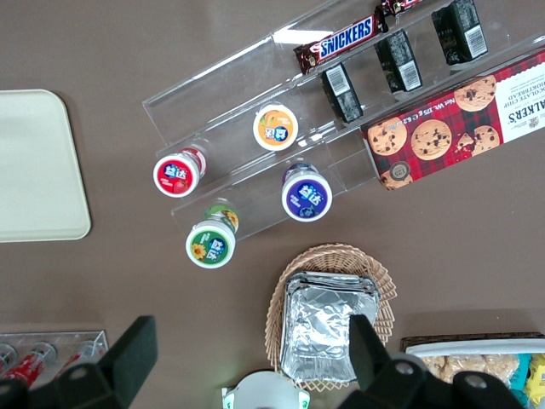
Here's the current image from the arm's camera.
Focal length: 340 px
Can you tell me whether pixel (336,311) or pixel (438,53) is closer to the camera?
A: pixel (438,53)
B: pixel (336,311)
Answer:
A
Could you work out the distance between pixel (336,311) and pixel (438,53)?
A: 175.2 centimetres
B: 109.7 centimetres
C: 68.8 centimetres
D: 43.1 centimetres
Answer:
D
Estimate depth: pixel (160,21).
A: 20.1 centimetres
B: 32.2 centimetres
C: 51.6 centimetres
Answer:
C
What is the distance between the camera and pixel (371,20)?
A: 41.7 centimetres
B: 21.9 centimetres
Answer:
A
How far away does pixel (304,330) sit from the point where this was shot?
A: 35.9 centimetres
B: 57.9 centimetres
Answer:
B
Camera-to-pixel (370,221) range?
A: 5.7 centimetres
B: 60.7 centimetres
C: 12.5 centimetres
D: 27.6 centimetres
Answer:
B
